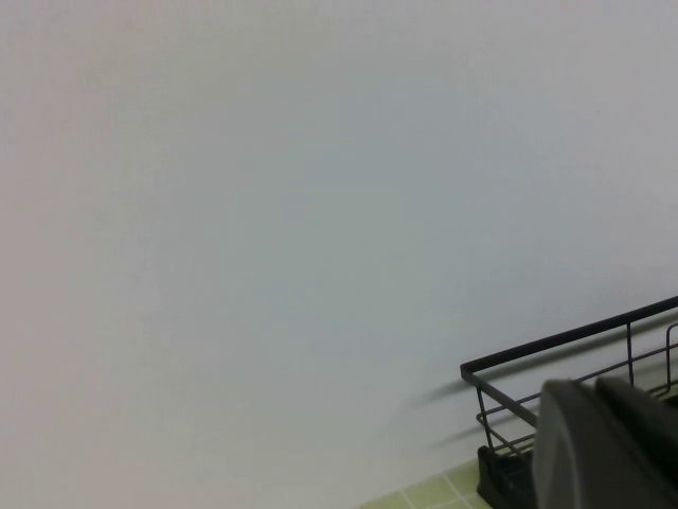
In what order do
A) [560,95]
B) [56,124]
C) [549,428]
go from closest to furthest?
1. [549,428]
2. [56,124]
3. [560,95]

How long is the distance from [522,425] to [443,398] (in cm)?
10.9

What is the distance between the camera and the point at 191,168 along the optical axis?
48.5 centimetres

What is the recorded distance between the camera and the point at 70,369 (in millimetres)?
496

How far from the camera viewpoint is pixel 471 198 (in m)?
0.586

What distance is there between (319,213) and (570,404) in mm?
442

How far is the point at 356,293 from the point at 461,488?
0.233m

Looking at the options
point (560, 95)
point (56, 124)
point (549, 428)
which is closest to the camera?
point (549, 428)

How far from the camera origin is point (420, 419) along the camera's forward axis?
635mm

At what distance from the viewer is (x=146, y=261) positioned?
49.2 centimetres

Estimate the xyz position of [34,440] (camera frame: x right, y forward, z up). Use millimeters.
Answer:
(-233, 503, -133)

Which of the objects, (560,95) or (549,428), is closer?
(549,428)

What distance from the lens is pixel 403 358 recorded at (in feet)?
1.989

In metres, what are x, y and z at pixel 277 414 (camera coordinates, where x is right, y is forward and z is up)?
(-0.052, 0.571, -0.129)

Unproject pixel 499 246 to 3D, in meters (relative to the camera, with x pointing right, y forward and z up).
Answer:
(0.156, 0.613, 0.021)

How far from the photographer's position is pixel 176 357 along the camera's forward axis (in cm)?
52.3

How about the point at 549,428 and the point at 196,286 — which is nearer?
the point at 549,428

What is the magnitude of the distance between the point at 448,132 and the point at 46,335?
1.194 ft

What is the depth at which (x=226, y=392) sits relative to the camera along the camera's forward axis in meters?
0.548

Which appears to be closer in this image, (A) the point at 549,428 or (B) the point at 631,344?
(A) the point at 549,428

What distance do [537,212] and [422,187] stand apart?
133mm

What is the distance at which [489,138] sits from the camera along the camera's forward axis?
0.576 metres

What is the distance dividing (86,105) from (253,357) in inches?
9.33
